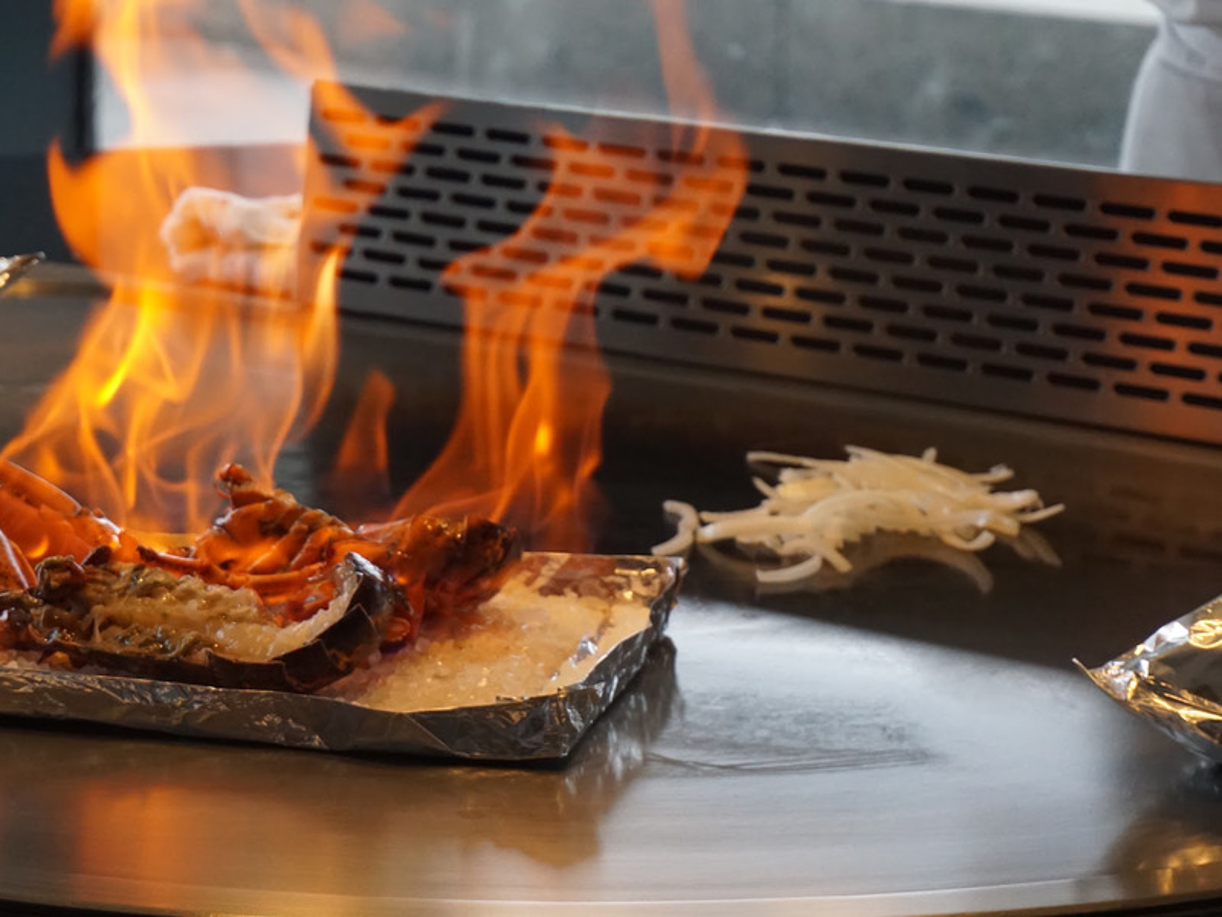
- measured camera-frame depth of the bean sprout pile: 112.7 cm
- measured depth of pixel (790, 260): 132.6 cm
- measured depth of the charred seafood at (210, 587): 91.4 cm
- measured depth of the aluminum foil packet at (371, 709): 86.2 cm
